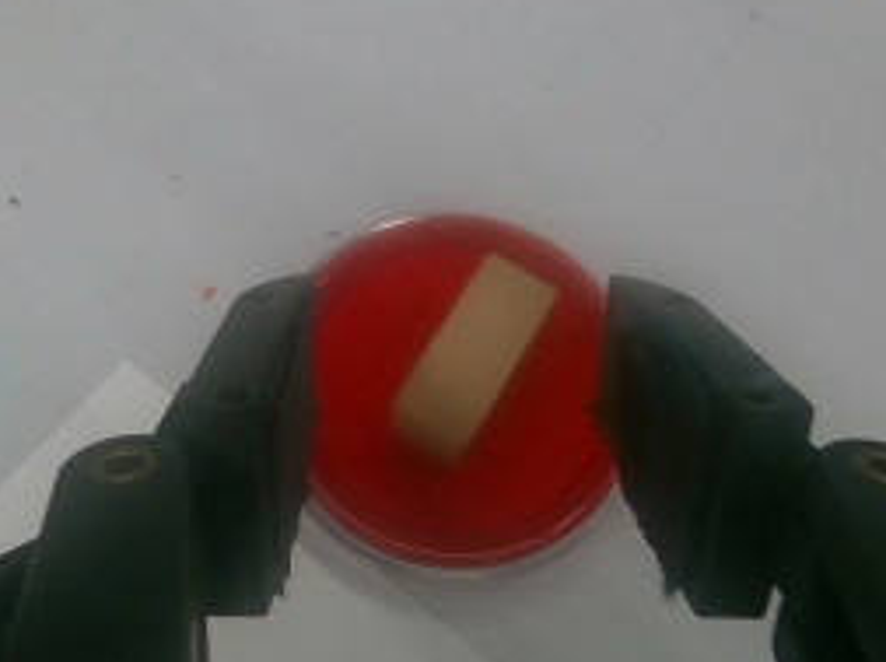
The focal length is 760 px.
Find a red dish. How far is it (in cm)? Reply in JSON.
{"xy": [457, 509], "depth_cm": 14.9}
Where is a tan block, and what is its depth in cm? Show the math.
Pixel: (471, 355)
Opposite edges: (418, 443), (526, 270)
Size in pixels = sqrt((526 - 418)^2 + (443 - 270)^2) = 204 px
True size ≈ 3.8 cm
Depth = focal length * true size / size in pixels = 760 * 3.8 / 204 = 14.2 cm
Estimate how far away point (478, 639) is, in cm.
15.3
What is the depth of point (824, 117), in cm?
20.2
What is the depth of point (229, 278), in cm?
18.2
